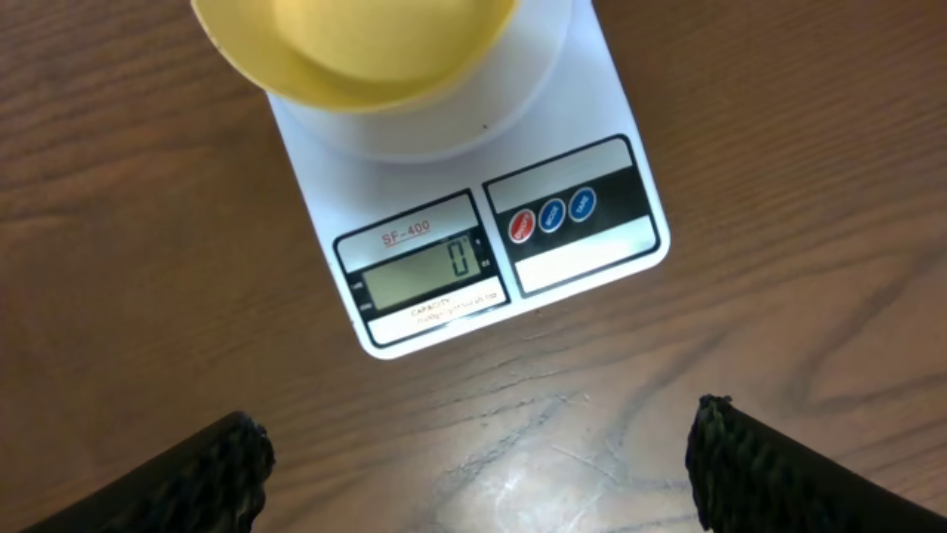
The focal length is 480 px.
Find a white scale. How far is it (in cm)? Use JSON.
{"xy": [481, 194], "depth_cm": 21.7}
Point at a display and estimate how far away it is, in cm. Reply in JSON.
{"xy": [406, 279], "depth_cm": 22.2}
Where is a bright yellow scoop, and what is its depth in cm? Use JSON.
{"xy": [363, 57], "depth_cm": 19.9}
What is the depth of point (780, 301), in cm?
23.0
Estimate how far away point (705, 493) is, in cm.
8.8
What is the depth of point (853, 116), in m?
0.227
